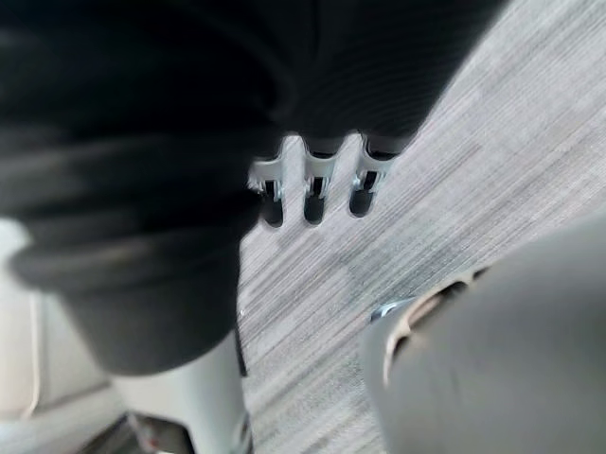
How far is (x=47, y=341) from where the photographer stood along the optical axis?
459 mm

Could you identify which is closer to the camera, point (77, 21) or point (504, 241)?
point (77, 21)

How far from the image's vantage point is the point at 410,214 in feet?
1.788

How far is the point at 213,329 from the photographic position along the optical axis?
6.4cm

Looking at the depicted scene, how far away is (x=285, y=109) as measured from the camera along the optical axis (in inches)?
2.29

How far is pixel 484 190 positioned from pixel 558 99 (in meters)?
0.186

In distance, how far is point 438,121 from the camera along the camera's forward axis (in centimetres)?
53.9

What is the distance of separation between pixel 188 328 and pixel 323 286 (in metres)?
0.554

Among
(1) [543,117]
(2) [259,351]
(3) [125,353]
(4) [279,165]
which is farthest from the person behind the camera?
(2) [259,351]

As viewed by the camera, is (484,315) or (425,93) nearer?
(425,93)

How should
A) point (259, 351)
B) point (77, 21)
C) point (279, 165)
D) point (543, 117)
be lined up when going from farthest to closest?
point (259, 351)
point (543, 117)
point (279, 165)
point (77, 21)

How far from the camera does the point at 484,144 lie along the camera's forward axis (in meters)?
0.507

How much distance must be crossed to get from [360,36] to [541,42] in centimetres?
67.7

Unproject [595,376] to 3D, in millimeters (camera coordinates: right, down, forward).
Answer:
(112, 51, 102)

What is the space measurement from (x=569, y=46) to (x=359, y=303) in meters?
0.575

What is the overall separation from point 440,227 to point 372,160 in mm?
445

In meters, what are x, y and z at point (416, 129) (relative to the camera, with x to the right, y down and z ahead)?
(0.038, -0.034, 0.088)

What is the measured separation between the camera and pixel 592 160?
1.456 feet

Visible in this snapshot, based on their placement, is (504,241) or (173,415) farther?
(504,241)

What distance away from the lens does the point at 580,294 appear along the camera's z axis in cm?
14.4

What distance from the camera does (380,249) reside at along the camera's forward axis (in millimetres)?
561

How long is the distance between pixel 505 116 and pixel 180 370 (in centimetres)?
63.6

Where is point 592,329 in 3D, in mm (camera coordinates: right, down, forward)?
(130, 40, 121)
